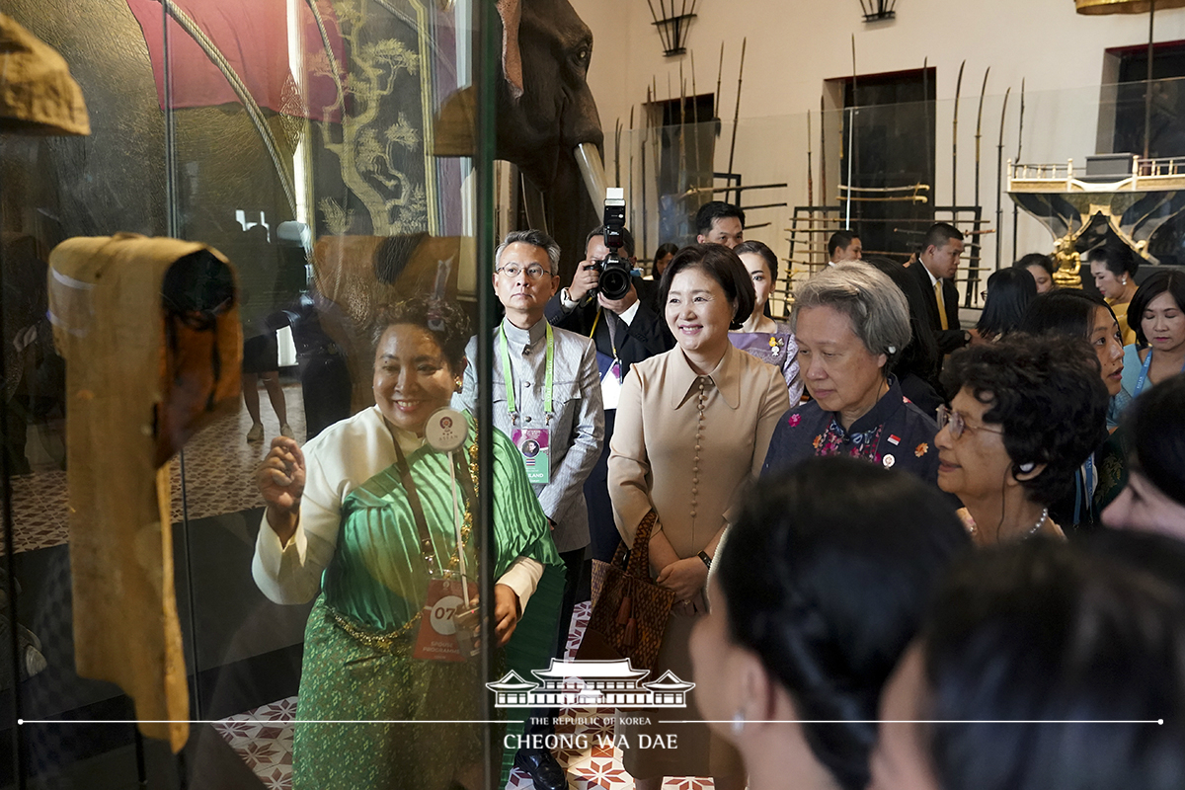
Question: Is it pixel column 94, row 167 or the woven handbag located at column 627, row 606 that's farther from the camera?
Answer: the woven handbag located at column 627, row 606

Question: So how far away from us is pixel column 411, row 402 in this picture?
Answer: 1.46 meters

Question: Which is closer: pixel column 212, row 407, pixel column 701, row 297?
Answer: pixel column 212, row 407

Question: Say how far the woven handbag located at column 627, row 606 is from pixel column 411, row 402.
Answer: 0.78 meters

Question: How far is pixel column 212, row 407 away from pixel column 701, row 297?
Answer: 1.45 meters

